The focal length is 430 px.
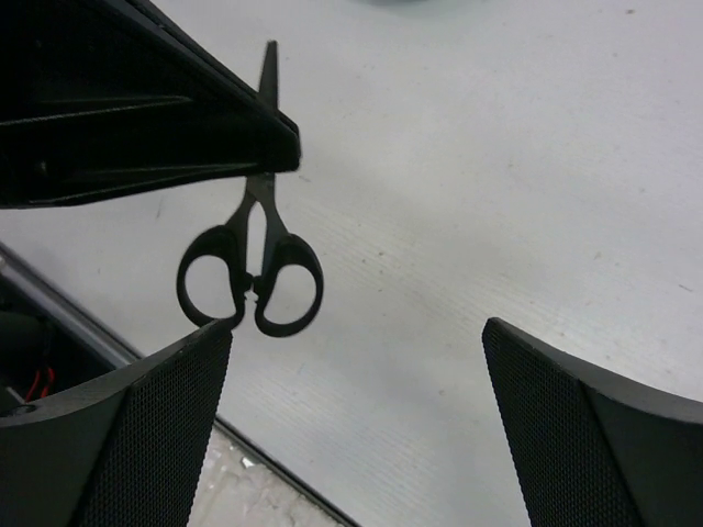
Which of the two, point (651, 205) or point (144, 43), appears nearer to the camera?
point (144, 43)

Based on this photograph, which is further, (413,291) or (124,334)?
(124,334)

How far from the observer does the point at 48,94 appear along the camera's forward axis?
0.394 ft

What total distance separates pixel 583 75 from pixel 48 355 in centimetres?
54.3

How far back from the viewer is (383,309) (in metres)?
0.356

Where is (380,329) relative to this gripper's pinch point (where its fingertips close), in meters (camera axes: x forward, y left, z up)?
(0.203, -0.018, -0.031)

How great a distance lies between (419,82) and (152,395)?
1.273 feet

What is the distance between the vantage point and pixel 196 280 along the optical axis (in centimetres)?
40.1

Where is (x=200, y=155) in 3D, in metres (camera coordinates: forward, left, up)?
(0.137, 0.051, 0.037)

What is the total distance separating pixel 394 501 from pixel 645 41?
43.5 centimetres

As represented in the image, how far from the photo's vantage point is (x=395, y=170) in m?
0.388

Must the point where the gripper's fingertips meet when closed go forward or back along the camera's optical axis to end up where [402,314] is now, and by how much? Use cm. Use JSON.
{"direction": "forward", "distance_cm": 20.3}

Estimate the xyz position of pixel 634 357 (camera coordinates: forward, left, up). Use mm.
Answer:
(308, -198, -63)

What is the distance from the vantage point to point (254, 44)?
0.464 meters

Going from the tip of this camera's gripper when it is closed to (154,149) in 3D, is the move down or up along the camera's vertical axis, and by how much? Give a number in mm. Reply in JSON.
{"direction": "up", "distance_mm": 56}

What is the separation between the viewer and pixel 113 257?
1.404 feet

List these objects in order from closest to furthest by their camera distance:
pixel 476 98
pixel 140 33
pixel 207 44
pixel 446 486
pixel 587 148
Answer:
1. pixel 140 33
2. pixel 446 486
3. pixel 587 148
4. pixel 476 98
5. pixel 207 44

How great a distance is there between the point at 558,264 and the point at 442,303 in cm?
9.5

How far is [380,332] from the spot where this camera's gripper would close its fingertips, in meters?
0.206

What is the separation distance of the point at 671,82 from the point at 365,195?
0.894ft

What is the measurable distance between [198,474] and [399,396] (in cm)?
23.1

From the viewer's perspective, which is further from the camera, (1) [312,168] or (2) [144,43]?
(1) [312,168]

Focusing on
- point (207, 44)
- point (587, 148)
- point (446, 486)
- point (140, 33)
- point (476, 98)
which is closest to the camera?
point (140, 33)

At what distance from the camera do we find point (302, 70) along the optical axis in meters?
0.441

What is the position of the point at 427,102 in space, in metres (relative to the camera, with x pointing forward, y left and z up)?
(0.400, -0.063, 0.156)

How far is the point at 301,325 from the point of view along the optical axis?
0.367m

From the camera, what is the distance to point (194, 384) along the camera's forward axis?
0.388ft
